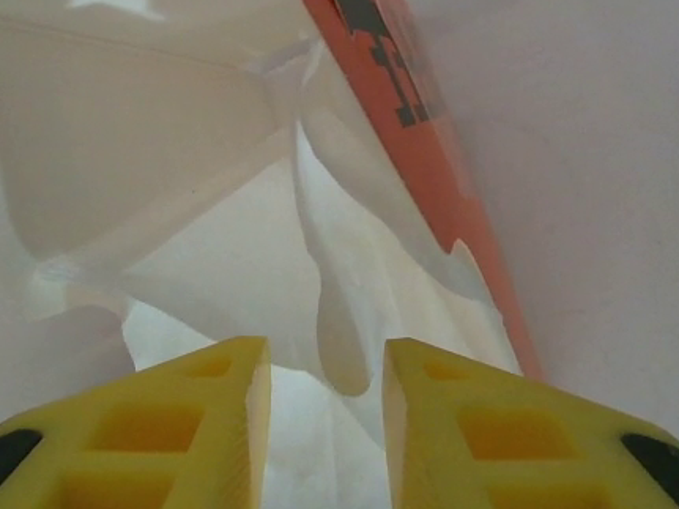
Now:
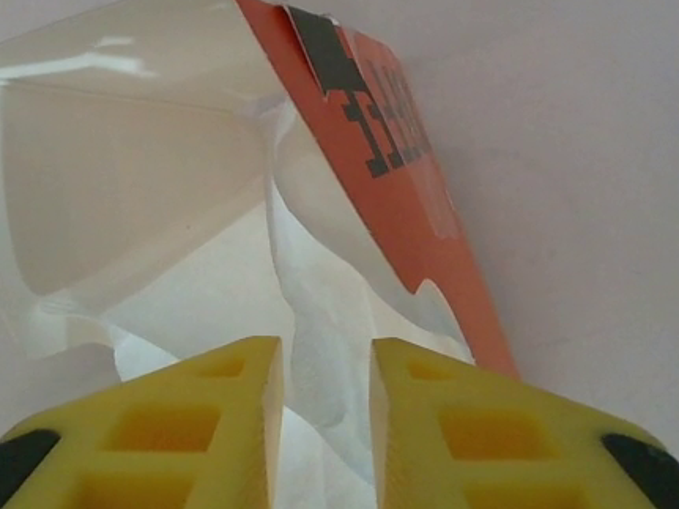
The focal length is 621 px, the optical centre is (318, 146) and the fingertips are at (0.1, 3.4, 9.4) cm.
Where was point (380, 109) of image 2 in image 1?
[403, 58]
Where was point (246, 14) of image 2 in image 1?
out of view
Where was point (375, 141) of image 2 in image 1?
[402, 89]
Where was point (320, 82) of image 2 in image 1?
[346, 21]
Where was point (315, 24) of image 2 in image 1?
out of view
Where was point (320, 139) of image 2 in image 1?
[351, 79]
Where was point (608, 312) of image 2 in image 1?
[621, 284]
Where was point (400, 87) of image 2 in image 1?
[418, 42]
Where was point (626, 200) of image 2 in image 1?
[637, 173]
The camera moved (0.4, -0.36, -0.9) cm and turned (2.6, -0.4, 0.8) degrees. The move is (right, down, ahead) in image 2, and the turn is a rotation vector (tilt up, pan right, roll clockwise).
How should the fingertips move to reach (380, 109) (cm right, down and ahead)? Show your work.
Same point in image 1: (403, 58)
Lens distortion: small
With the camera's turn undone = (403, 58) rotated by (-2.6, 0.4, -0.8) degrees = (406, 85)
Parallax in x = 406 - 380 = 26 px
Pixels from centre = 406 - 318 = 88 px
Depth = (focal length * move right - pixels from centre * move ahead) / parallax = (621 * 0.4 - 88 * (-0.9)) / 26 = (248.4 - (-79.2)) / 26 = 327.6 / 26 = 12.6 cm
Right of the camera = (x - centre x) * depth / focal length = (380 - 318) * 12.6 / 621 = 1.3 cm
Down from the camera = (y - centre y) * depth / focal length = (109 - 146) * 12.6 / 621 = -0.8 cm
Offset = (right, down, depth) - fingertips = (1.3, -0.8, 12.6) - (0.1, 3.4, 9.4) = (1.2, -4.2, 3.2) cm
Would the fingertips close on that exact spot? no
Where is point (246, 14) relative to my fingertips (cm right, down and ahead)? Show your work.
Same point in image 1: out of view, so can't triangulate
Estimated depth ~ 8.8 cm
Right of the camera = (x - centre x) * depth / focal length = (246 - 318) * 8.8 / 621 = -1.0 cm
Down from the camera = (y - centre y) * depth / focal length = (14 - 146) * 8.8 / 621 = -1.9 cm
Offset = (right, down, depth) - fingertips = (-1.0, -1.9, 8.8) - (0.1, 3.4, 9.4) = (-1.1, -5.3, -0.6) cm
Would the fingertips close on that exact spot? no
